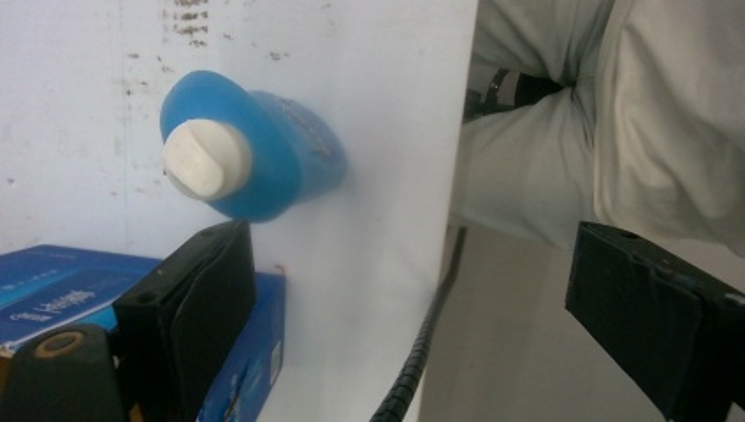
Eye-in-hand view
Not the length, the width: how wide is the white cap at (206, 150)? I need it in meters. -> Probably around 0.032 meters.
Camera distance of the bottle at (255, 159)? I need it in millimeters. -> Its depth is about 161 millimeters.
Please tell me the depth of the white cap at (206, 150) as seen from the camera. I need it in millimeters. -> About 144 millimeters from the camera.
